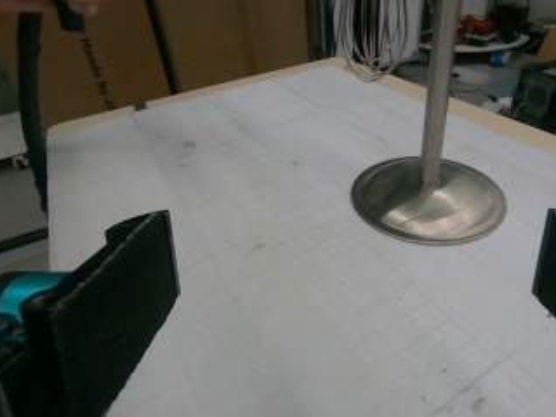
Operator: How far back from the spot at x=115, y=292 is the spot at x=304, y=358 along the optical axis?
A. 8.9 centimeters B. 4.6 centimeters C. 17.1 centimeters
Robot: C. 17.1 centimeters
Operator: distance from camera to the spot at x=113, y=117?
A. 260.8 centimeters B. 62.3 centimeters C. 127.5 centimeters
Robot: B. 62.3 centimeters
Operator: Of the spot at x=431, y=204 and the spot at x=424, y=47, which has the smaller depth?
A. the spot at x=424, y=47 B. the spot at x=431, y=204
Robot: B. the spot at x=431, y=204
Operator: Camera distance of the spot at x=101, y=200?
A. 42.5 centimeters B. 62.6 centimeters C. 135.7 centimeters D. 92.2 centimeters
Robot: A. 42.5 centimeters
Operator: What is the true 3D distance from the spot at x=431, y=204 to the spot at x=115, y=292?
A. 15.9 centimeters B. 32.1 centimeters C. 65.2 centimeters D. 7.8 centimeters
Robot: B. 32.1 centimeters
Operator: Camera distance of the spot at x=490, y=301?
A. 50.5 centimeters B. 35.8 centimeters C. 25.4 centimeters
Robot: C. 25.4 centimeters
